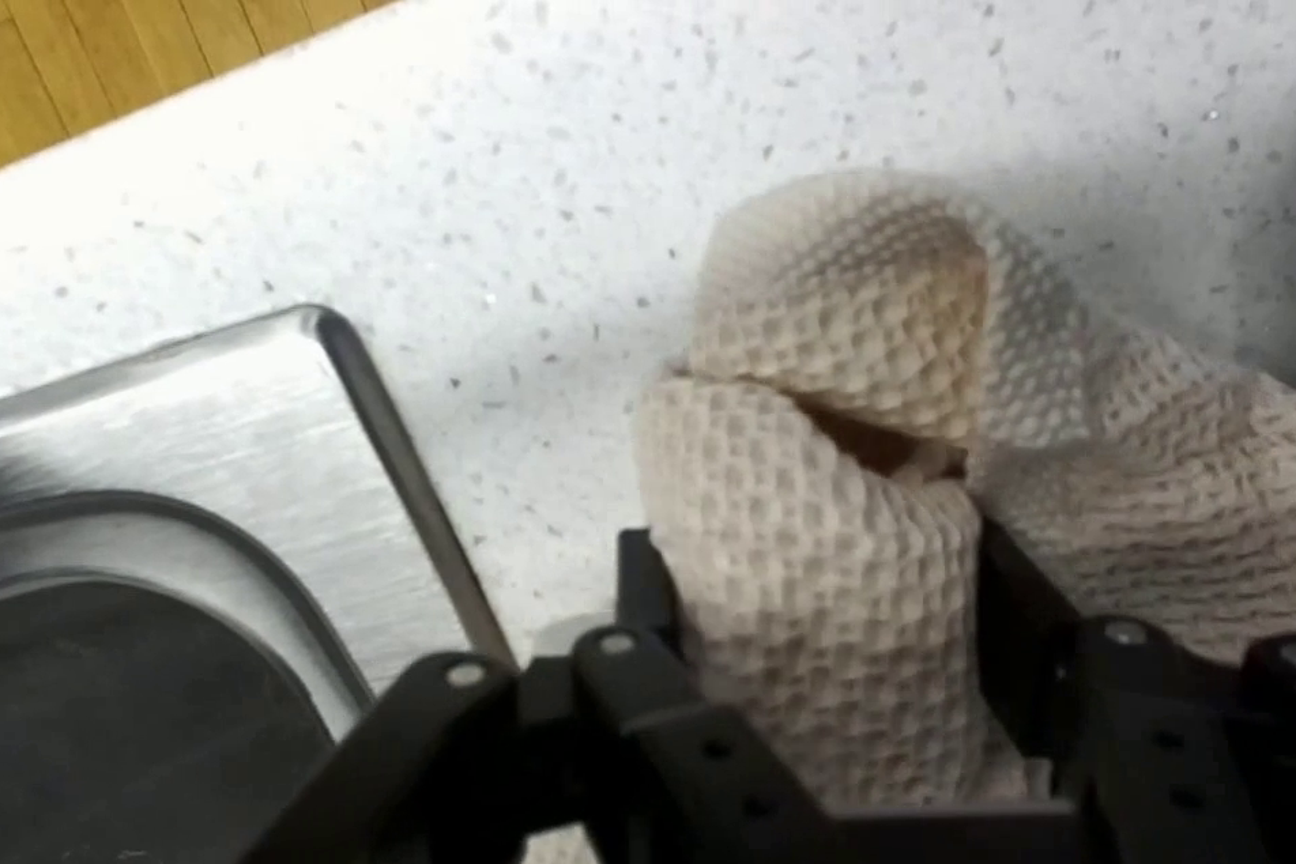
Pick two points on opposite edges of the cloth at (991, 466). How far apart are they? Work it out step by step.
Real size ≈ 10.3 cm
Opposite edges: (666, 558), (1282, 384)
Apparent size = √((1282 − 666)² + (558 − 384)²) = 640 px
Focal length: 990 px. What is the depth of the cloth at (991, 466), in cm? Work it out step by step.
Distance from the camera = focal length × real size / apparent size = 990 × 10.3 / 640 = 15.9 cm
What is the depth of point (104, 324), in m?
0.196
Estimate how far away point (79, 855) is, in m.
0.401
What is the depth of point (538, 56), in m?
0.173
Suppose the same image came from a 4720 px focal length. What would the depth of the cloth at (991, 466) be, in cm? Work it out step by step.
Distance from the camera = focal length × real size / apparent size = 4720 × 10.3 / 640 = 76.0 cm
